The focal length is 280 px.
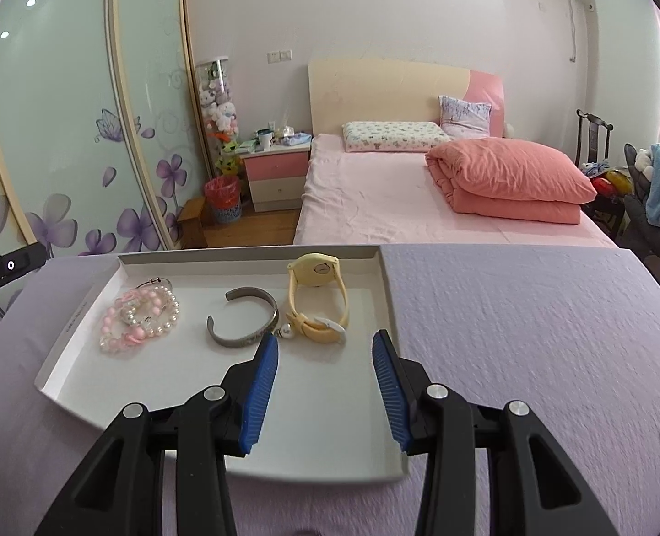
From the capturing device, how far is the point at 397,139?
149.6 centimetres

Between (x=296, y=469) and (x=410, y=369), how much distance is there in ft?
0.39

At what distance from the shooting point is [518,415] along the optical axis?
60 millimetres

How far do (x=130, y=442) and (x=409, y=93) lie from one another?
2152 millimetres

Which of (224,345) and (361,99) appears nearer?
(224,345)

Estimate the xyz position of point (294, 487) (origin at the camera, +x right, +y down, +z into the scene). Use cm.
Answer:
(-2.1, 13.7, 13.5)

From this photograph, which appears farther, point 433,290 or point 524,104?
point 524,104

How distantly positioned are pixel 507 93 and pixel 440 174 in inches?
55.45

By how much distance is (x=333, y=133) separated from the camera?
1867 mm

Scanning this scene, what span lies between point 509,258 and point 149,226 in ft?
5.48

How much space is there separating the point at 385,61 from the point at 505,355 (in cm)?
203.5

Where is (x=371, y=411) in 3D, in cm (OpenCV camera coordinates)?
(2.9, 9.9, 17.4)

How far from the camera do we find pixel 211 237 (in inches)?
69.45

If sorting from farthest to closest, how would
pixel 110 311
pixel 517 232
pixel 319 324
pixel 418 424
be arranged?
1. pixel 517 232
2. pixel 110 311
3. pixel 319 324
4. pixel 418 424

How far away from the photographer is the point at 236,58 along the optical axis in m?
1.56

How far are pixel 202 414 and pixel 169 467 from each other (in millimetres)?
145

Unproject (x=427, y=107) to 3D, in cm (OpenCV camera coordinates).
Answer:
(70.7, -115.3, 171.0)

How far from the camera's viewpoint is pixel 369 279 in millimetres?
274

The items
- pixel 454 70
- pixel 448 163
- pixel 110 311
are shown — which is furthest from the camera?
pixel 454 70

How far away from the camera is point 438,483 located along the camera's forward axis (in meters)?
0.04

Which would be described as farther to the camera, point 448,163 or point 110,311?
point 448,163

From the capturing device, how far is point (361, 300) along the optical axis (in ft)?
0.84

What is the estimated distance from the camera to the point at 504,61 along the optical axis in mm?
1443
